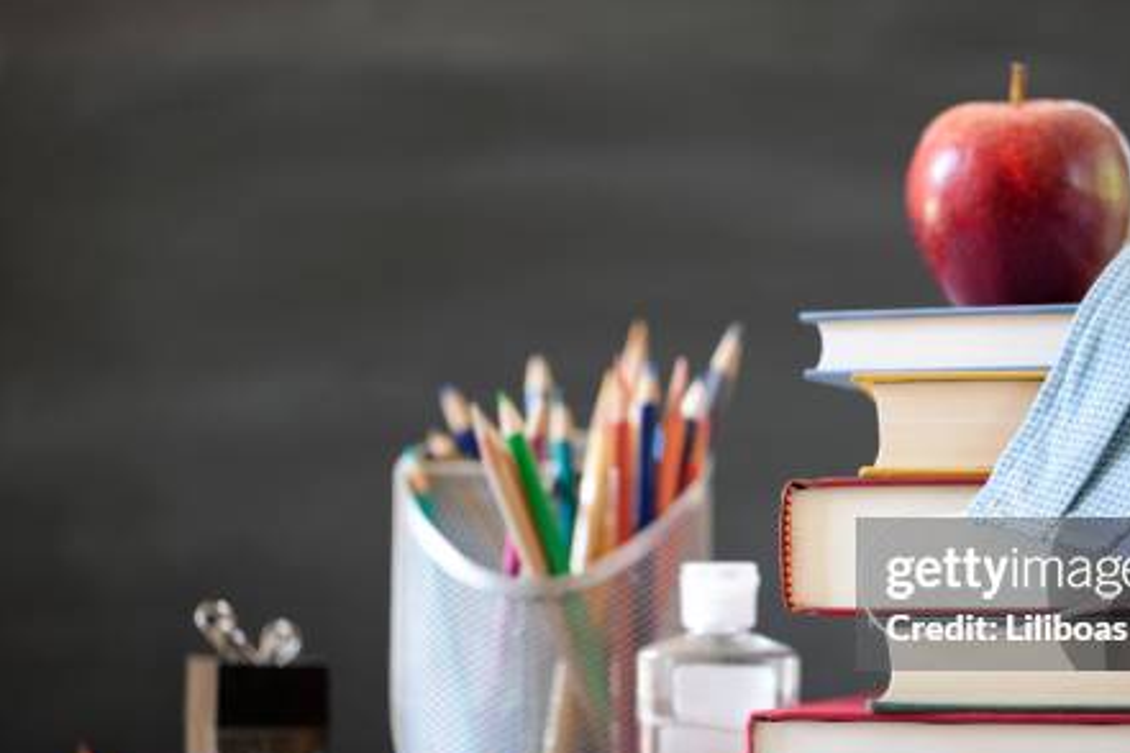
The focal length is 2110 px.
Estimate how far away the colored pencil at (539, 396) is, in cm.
123.6
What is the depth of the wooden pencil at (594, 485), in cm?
112.7
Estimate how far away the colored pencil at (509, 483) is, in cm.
112.4
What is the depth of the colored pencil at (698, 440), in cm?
117.9
